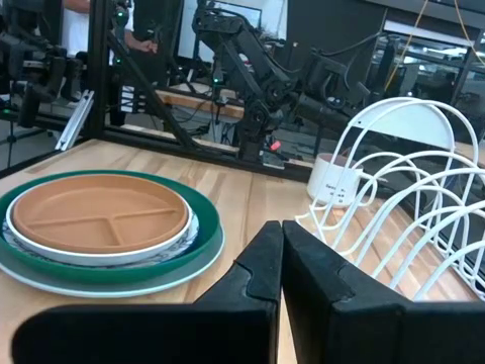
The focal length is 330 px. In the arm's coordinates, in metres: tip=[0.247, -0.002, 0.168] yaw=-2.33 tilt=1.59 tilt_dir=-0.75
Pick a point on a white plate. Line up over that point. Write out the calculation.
White plate: pixel (16, 269)
Going straight down, the gripper lands: below the image
Gap right in the image ~ -0.196 m
Gap up in the image ~ 0.149 m
Image right, in the arm's axes = (cos(yaw), sin(yaw)) = (cos(-2.33), sin(-2.33)) = (-0.688, -0.725)
Image up, in the arm's axes = (-sin(yaw), cos(yaw)) = (0.725, -0.688)
Move = gap right * image right + gap up * image up = -0.196 * (-0.688, -0.725) + 0.149 * (0.725, -0.688) = (0.243, 0.040) m
Goal = tip + move = (0.247, -0.002) + (0.243, 0.040) = (0.490, 0.038) m
Distance to move = sqrt(0.243**2 + 0.040**2) = 0.246 m
Lined up before moving (within 0.02 m)? 0.246 >= 0.02, so no
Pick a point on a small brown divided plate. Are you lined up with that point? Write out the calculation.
Small brown divided plate: pixel (95, 213)
Going straight down, the gripper lands: below the image
Gap right in the image ~ -0.180 m
Gap up in the image ~ 0.266 m
Image right, in the arm's axes = (cos(yaw), sin(yaw)) = (cos(-2.33), sin(-2.33)) = (-0.688, -0.725)
Image up, in the arm's axes = (-sin(yaw), cos(yaw)) = (0.725, -0.688)
Move = gap right * image right + gap up * image up = -0.180 * (-0.688, -0.725) + 0.266 * (0.725, -0.688) = (0.317, -0.053) m
Goal = tip + move = (0.247, -0.002) + (0.317, -0.053) = (0.564, -0.055) m
Distance to move = sqrt(0.317**2 + (-0.053)**2) = 0.321 m
Lined up (within 0.02 m)? 0.321 >= 0.02, so no
